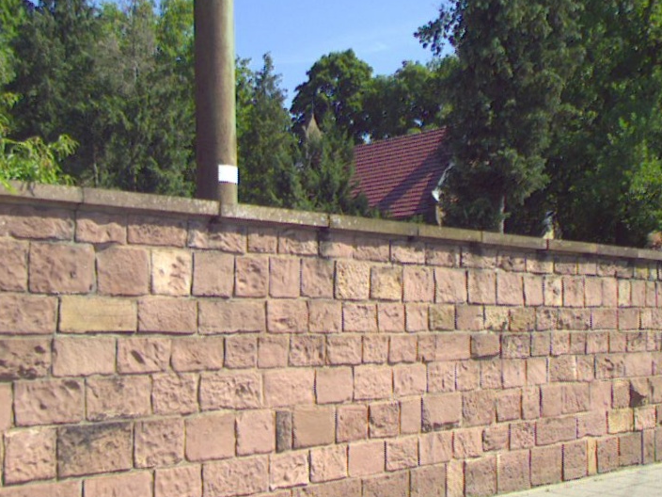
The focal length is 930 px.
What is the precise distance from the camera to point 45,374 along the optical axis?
443 cm

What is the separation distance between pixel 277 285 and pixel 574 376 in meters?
3.47

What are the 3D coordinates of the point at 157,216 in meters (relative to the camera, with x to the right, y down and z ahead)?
(-0.95, -0.16, 5.01)

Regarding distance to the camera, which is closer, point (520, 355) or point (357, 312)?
point (357, 312)

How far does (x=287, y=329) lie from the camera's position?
566 cm

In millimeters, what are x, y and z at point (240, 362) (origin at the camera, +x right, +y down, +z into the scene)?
(-532, 639, 5358)

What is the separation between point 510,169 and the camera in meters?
17.7

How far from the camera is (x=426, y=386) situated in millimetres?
6615

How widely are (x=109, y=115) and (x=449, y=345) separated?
765 inches

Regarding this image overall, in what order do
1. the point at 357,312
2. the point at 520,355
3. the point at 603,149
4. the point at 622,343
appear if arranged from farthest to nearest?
the point at 603,149 → the point at 622,343 → the point at 520,355 → the point at 357,312

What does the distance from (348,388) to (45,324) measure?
225 cm

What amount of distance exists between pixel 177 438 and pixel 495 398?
3.05 m

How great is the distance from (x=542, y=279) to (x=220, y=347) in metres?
3.47

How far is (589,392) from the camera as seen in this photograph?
27.1ft

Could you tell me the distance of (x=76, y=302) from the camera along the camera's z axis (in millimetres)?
4591

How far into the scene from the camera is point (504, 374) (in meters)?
7.37

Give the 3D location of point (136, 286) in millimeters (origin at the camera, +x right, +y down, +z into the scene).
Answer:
(-1036, 192, 4892)

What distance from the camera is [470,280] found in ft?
23.2

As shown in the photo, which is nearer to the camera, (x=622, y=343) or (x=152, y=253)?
(x=152, y=253)

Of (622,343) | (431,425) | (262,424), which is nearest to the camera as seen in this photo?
(262,424)

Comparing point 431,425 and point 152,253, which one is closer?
point 152,253

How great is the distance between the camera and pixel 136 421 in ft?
15.9

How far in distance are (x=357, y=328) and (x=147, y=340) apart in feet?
5.62
